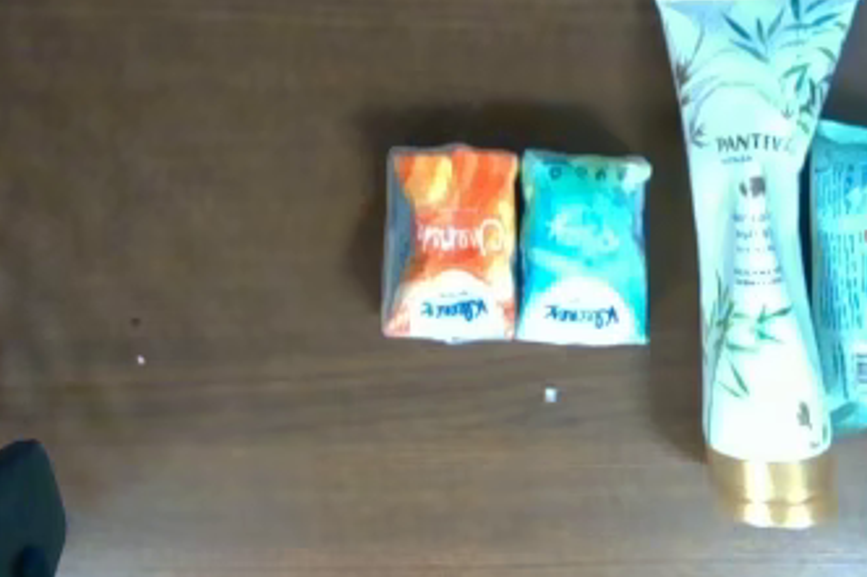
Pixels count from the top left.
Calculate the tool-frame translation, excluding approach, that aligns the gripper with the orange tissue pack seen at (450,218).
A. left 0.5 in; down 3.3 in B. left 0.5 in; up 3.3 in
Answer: A. left 0.5 in; down 3.3 in
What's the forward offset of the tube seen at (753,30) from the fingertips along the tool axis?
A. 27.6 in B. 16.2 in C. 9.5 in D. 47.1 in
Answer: C. 9.5 in
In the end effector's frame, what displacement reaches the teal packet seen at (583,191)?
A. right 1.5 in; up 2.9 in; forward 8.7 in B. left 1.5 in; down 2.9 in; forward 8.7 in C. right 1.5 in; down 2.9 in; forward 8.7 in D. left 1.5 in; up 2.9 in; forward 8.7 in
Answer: C. right 1.5 in; down 2.9 in; forward 8.7 in
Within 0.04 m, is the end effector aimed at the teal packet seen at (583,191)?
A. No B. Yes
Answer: A. No
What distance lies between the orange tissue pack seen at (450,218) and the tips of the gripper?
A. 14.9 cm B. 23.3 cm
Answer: B. 23.3 cm
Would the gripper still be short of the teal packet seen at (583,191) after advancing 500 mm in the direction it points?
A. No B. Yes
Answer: A. No
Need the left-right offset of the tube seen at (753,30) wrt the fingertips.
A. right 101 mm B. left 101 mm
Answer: A. right 101 mm
